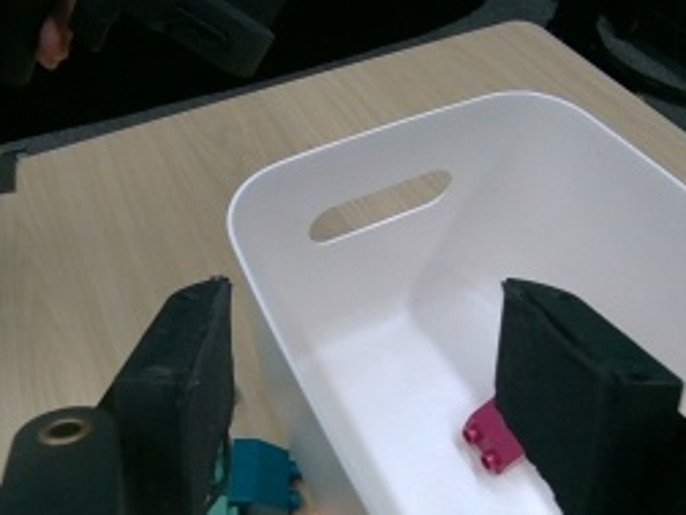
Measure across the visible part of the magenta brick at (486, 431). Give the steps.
True size ≈ 3.3 cm
Opposite edges: (474, 411), (508, 467)
Apparent size = sqrt((508 - 474)^2 + (467 - 411)^2) = 66 px
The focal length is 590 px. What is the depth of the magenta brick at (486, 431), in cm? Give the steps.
Depth = focal length * true size / apparent size = 590 * 3.3 / 66 = 29.5 cm
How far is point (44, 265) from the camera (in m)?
0.409
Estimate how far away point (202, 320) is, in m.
0.083
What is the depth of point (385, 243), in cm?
32.8
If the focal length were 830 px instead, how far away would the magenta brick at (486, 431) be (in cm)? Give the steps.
Depth = focal length * true size / apparent size = 830 * 3.3 / 66 = 41.5 cm
